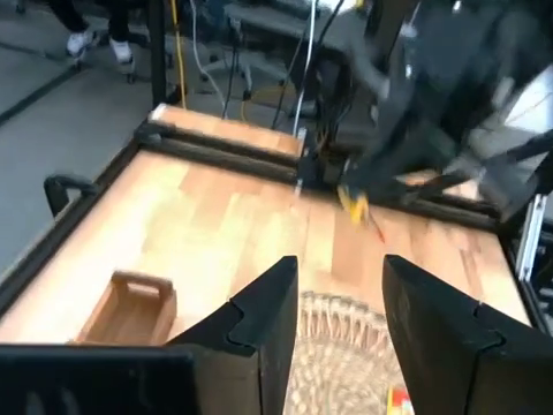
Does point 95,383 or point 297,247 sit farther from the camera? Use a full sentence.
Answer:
Of the two, point 95,383 and point 297,247, the farther is point 297,247.
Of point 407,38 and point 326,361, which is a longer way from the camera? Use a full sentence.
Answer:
Looking at point 407,38 and point 326,361, the one further back is point 326,361.
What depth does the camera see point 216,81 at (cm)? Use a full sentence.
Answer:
From the viewpoint of this photo, point 216,81 is 259.5 centimetres away.
